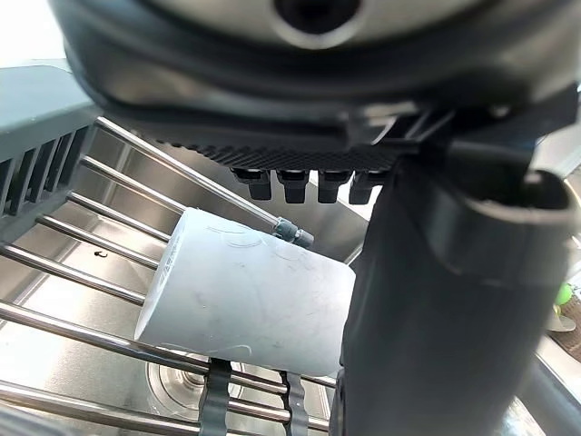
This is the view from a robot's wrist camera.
What's the extra depth of the cup at pixel (246, 304) beyond point (95, 64) in mm? Digits only.
=> 102
Which one is closer up, point (364, 166) or point (224, 282)?
=> point (364, 166)
Checking: how far is point (167, 313) from my camera right now in mm? Digits only.
=> 133
Estimate depth: point (341, 137). Report lengths in mm. Digits only.
=> 52
Work out which of point (300, 84) and point (21, 196) is closer to the camera.
=> point (300, 84)
